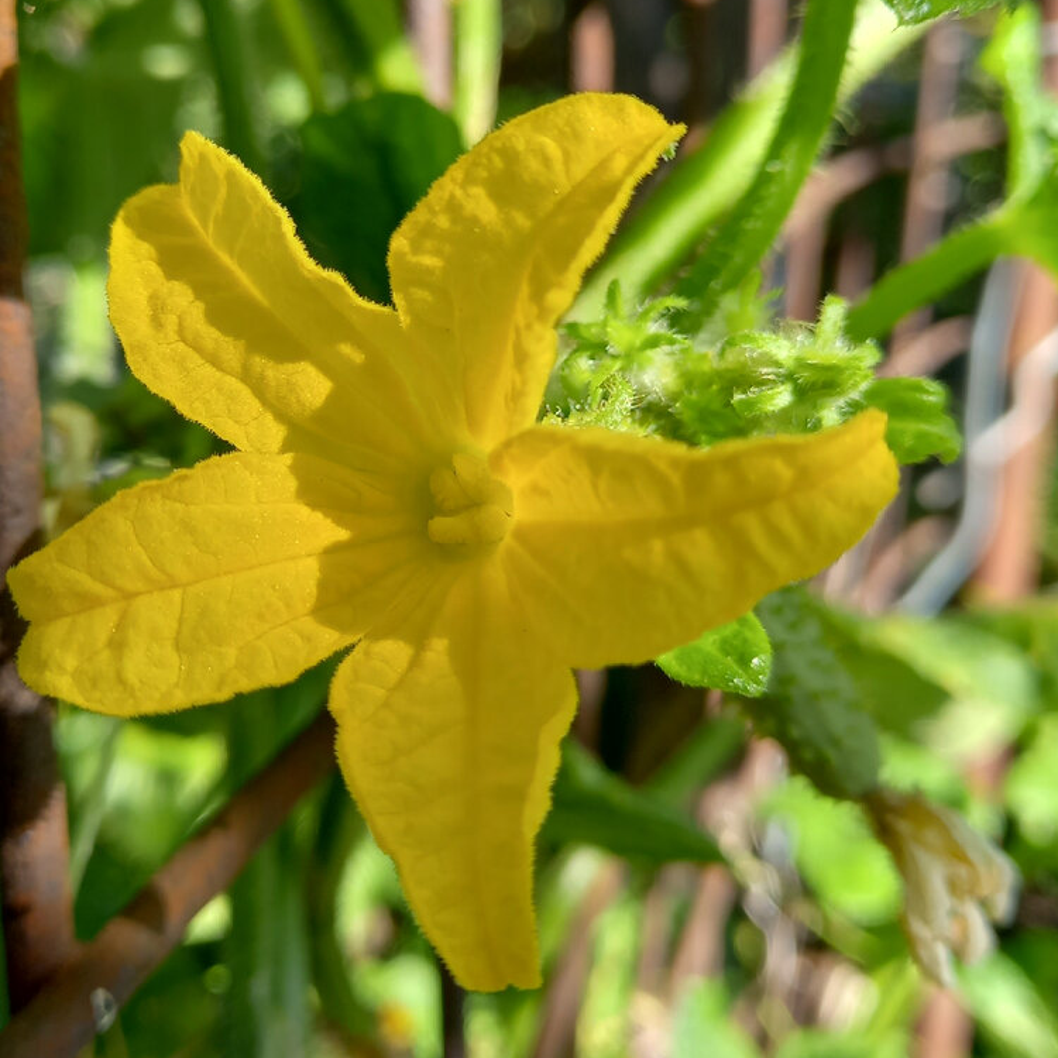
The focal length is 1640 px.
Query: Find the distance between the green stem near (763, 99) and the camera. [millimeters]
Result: 124 millimeters from the camera.
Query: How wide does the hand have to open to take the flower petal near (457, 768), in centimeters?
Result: Around 1.0 centimeters, I'd say.
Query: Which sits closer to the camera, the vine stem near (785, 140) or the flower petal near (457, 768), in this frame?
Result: The flower petal sits closer.
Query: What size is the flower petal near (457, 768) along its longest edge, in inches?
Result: My estimate is 0.8 inches.
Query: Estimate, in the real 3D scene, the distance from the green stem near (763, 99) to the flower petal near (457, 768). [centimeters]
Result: It's about 6.6 centimeters.
